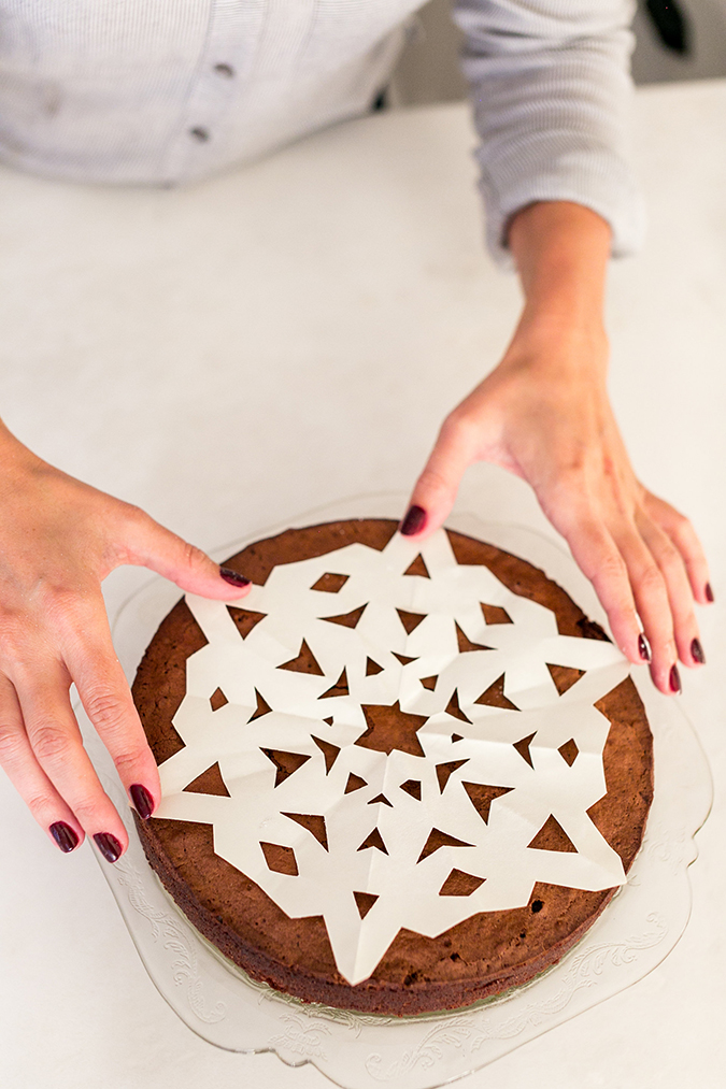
range the spot at pixel (x=384, y=682) to the chocolate cake located at (x=390, y=729): 24 mm
range the spot at pixel (x=538, y=931) to the round cake located at (x=390, y=768): 96 mm
range the spot at pixel (x=67, y=772) to the spot at pixel (x=361, y=732): 136 mm
the spot at pixel (x=538, y=931) depth value: 592 mm
the chocolate cake located at (x=390, y=729) camera range: 643 mm
the round cake located at (x=390, y=768) distance from lens: 625 mm
the spot at pixel (x=361, y=732) range from camera: 639 mm
